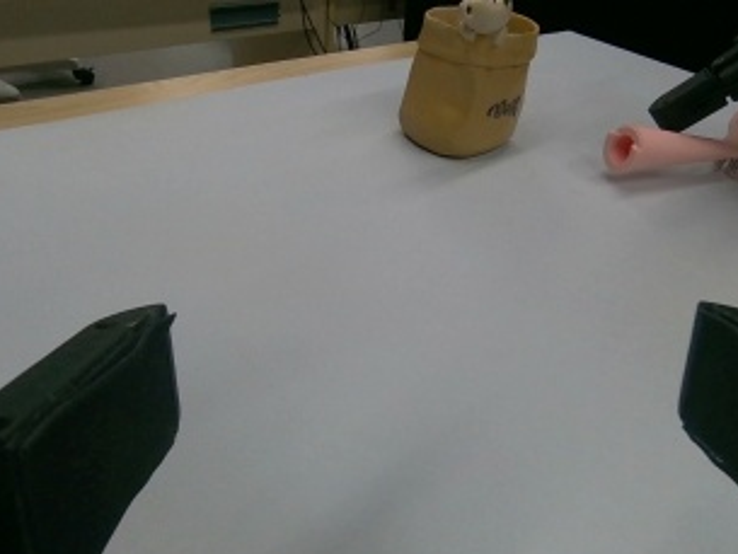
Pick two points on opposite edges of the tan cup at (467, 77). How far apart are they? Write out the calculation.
Real size ≈ 7.4 cm
Edge pixels: (448, 156), (479, 34)
Apparent size = √((479 − 448)² + (156 − 34)²) = 126 px
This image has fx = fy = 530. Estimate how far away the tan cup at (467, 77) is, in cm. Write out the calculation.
Depth = focal length × real size ÷ apparent size = 530 × 7.4 ÷ 126 = 31.1 cm
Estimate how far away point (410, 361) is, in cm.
20.9
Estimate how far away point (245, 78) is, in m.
0.440
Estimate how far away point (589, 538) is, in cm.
16.0
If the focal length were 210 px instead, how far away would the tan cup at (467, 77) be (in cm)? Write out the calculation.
Depth = focal length × real size ÷ apparent size = 210 × 7.4 ÷ 126 = 12.3 cm
